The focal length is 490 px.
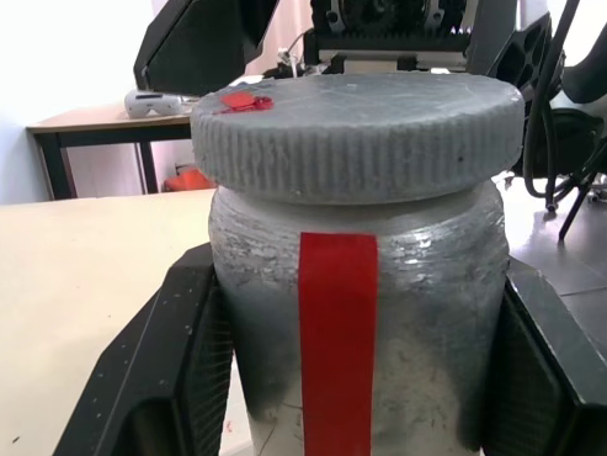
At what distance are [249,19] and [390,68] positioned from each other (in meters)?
0.049

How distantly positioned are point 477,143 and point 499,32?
9.3cm

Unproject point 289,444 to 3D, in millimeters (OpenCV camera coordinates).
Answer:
(-2, 34, 77)

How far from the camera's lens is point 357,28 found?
0.158 meters

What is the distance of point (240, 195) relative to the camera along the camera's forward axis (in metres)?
0.068

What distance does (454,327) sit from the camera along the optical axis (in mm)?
66

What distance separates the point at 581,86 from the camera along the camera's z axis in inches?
12.34

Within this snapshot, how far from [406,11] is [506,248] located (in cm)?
10.4

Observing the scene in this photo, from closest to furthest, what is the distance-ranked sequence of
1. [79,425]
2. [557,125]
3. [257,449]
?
[79,425] → [257,449] → [557,125]

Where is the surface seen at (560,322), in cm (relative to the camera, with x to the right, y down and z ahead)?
(3.6, 1.3, 6.7)

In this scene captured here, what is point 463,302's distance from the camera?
2.57 inches

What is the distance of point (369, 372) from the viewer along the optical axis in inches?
2.58

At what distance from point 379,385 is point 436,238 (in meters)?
0.022

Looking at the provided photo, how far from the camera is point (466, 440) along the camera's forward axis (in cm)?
7.7

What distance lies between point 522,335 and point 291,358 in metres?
0.032

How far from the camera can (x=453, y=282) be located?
0.210ft

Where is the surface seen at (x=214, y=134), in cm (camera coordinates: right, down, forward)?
(-1.2, -1.2, 6.4)

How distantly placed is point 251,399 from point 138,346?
0.92 inches

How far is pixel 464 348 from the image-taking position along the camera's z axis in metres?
0.068

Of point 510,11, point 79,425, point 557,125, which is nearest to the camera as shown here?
point 79,425

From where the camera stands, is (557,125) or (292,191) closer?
(292,191)

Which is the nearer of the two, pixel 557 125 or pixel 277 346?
pixel 277 346

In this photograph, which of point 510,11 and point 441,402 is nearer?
point 441,402
